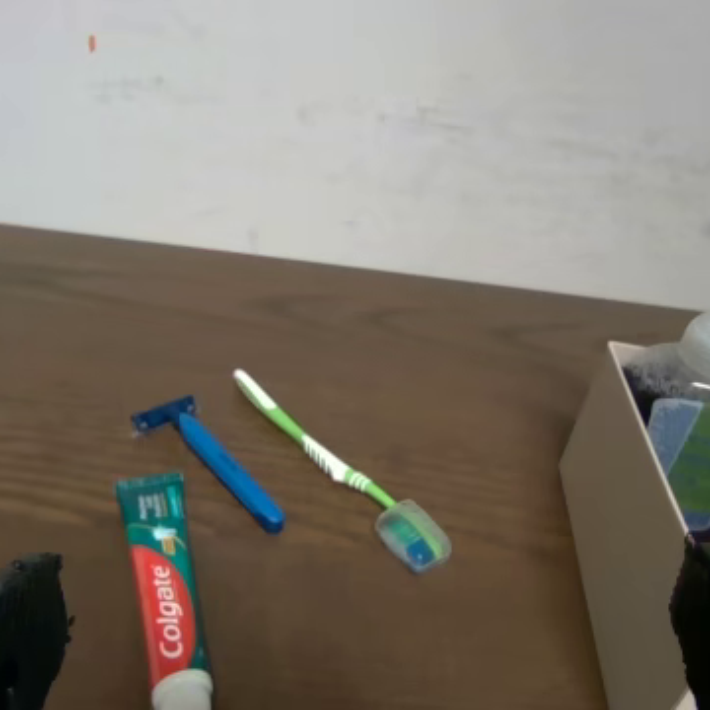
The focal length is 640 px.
Operator: How far off is the toothpaste tube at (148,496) from the hand's fingertips?
(a) 10 inches (b) 20 inches (c) 42 inches (d) 86 inches
Robot: (a)
Operator: Estimate the straight-line distance from the gripper tips to the green-and-white toothbrush.
(a) 17 inches (b) 9 inches (c) 5 inches (d) 31 inches
Robot: (b)
